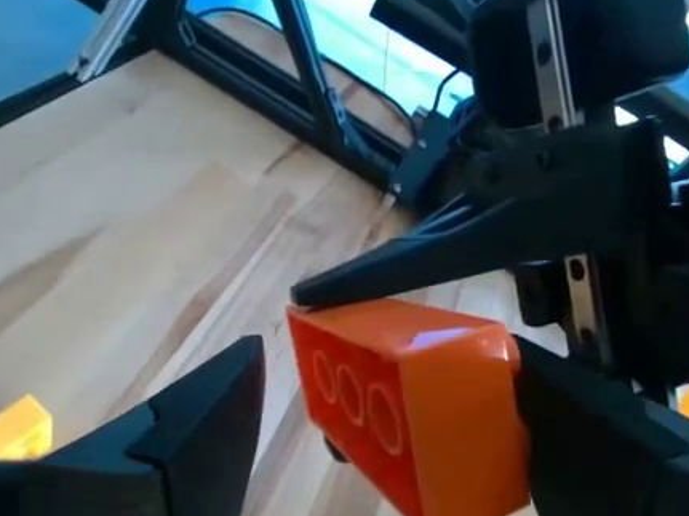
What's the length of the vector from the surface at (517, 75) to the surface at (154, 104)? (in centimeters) 42.3 cm
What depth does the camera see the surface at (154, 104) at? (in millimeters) 506 mm
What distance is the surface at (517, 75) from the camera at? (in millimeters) 173 mm
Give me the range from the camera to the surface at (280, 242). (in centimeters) 46.3 cm
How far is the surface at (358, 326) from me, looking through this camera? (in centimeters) 11.1 cm
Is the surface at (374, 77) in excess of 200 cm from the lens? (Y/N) N
